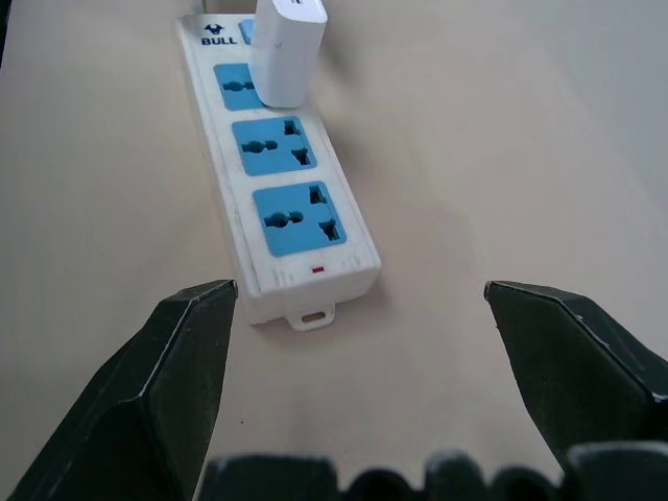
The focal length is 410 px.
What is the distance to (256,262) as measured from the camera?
16.6cm

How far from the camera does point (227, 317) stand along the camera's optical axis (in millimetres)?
98

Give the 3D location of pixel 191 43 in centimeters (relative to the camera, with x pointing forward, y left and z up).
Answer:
(21.7, 7.3, 11.0)

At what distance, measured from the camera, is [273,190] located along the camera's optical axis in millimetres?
184

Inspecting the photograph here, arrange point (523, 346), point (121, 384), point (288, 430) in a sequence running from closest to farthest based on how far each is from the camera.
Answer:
1. point (121, 384)
2. point (523, 346)
3. point (288, 430)

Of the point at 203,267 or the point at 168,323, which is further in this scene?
the point at 203,267

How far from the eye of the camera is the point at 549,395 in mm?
78

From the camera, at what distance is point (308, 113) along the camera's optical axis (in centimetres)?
21.3

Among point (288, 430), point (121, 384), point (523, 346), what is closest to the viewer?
point (121, 384)

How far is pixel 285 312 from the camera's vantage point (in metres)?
0.183

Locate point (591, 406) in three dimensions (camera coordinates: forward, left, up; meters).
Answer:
(0.067, -0.043, -0.026)

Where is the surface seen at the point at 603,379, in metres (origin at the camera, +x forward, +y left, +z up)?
(0.064, -0.043, -0.020)

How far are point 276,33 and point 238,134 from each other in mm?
47

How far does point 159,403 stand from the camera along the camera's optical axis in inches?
2.39

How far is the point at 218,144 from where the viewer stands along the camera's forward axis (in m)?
0.190

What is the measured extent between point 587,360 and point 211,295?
71 mm

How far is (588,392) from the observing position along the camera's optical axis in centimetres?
6.8

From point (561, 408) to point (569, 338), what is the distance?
0.014 metres

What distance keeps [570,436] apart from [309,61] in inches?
6.85

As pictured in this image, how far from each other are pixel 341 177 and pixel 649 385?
155mm

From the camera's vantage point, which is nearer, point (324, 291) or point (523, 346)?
point (523, 346)

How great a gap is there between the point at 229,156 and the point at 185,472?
14.6 centimetres
